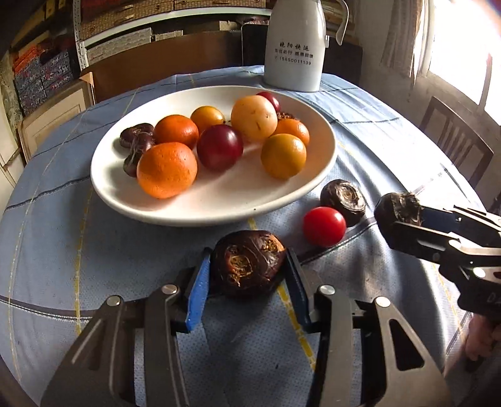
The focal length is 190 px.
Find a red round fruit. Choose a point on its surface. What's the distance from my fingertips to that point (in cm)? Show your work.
Where the fingertips would meet: at (247, 256), depth ≈ 13.1 cm
Red round fruit: at (324, 226), depth ≈ 11.9 cm
Forward = object depth − fingertip depth = 11.9 − 13.1 = -1.2 cm
Right of the fingertips ≈ 5.1 cm
Down from the fingertips ≈ -2.1 cm
Straight-line distance = √(forward² + right² + down²) = √((-1.2)² + 5.1² + (-2.1)²) = 5.6 cm
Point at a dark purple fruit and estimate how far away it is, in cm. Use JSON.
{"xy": [246, 259], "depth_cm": 10.6}
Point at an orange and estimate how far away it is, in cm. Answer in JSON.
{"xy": [167, 167], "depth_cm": 12.0}
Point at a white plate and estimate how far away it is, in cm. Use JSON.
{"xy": [237, 194], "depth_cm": 15.2}
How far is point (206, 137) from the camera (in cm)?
14.6
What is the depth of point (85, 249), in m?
0.122
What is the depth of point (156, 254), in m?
0.127
